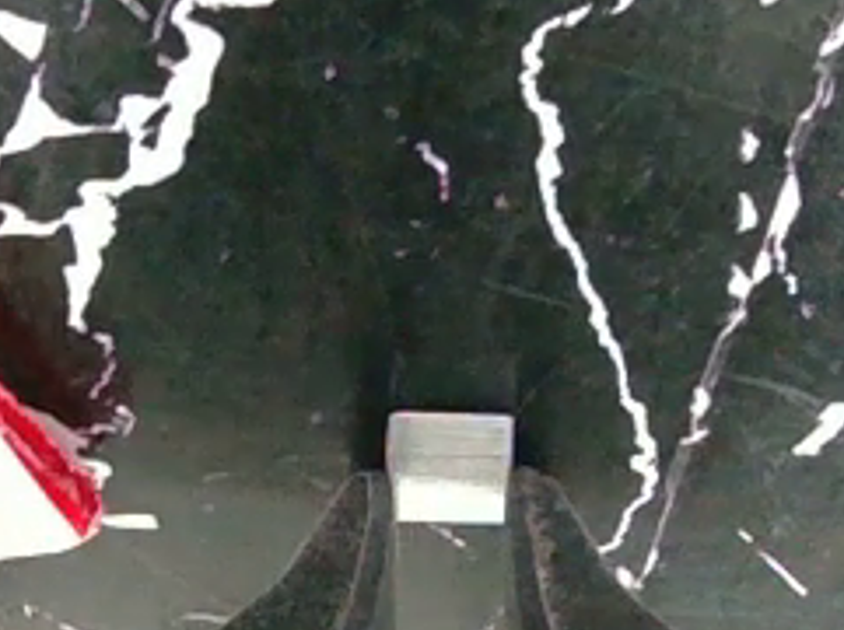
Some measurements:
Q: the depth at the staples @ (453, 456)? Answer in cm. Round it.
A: 15
